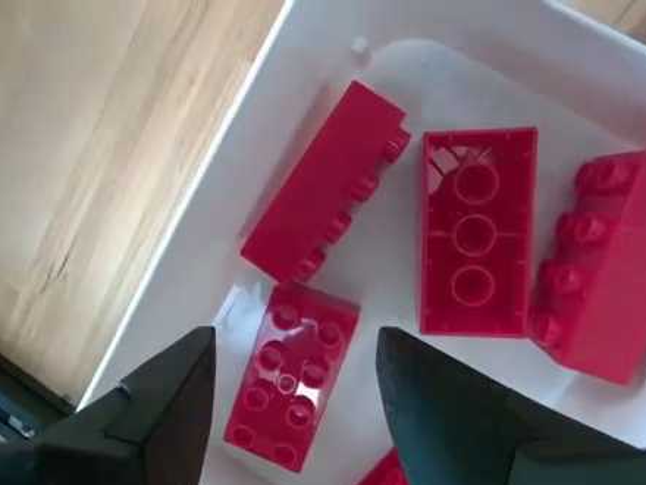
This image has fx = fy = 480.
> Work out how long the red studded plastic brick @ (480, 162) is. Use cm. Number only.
6.2
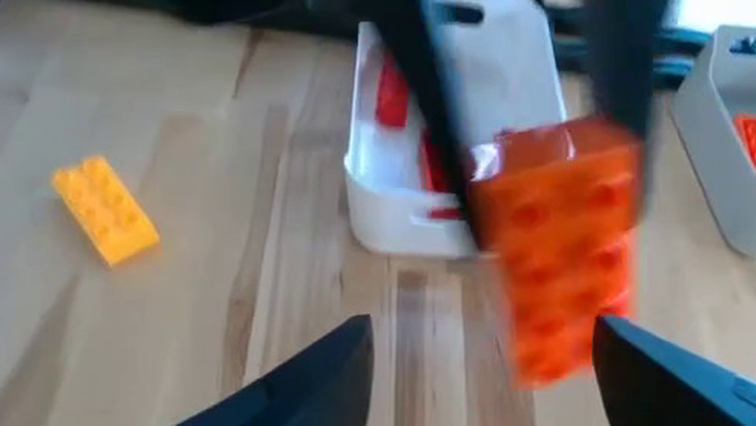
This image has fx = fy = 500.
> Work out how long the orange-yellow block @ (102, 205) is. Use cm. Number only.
6.6
